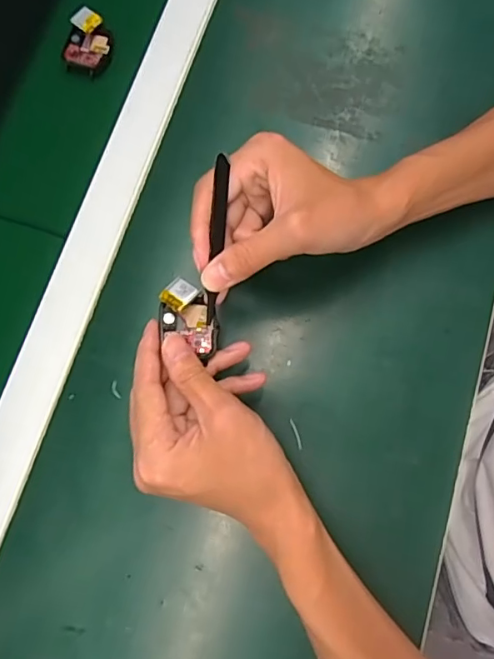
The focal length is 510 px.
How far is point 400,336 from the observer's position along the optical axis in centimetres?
39.1

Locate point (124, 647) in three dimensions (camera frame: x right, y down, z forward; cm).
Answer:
(-8.2, 21.4, 35.1)

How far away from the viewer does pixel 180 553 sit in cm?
36.3

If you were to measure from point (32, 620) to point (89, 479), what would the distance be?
9.7 cm

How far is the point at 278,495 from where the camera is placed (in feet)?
0.981

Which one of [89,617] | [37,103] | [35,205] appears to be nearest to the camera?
[89,617]

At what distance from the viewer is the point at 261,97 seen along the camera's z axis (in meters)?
0.429

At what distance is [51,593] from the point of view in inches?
14.18

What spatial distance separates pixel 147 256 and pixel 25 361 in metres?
0.122

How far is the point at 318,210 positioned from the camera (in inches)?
11.96

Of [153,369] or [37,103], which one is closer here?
[153,369]

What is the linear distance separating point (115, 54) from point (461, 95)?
304mm

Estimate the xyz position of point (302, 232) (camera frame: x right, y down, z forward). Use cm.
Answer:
(3.3, -5.8, 29.8)

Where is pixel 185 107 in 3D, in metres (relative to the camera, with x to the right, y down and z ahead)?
(-0.050, -0.184, 0.419)

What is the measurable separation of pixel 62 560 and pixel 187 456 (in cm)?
15.0

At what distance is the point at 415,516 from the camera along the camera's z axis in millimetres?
363

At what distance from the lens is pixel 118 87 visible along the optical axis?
0.457m

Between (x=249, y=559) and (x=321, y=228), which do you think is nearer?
(x=321, y=228)

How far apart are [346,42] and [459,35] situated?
0.103 meters

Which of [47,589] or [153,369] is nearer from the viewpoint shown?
[153,369]

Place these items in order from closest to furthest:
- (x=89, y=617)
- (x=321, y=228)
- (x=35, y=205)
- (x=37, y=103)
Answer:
(x=321, y=228)
(x=89, y=617)
(x=37, y=103)
(x=35, y=205)

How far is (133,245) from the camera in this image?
41.1 cm

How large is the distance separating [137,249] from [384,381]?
21.9 centimetres
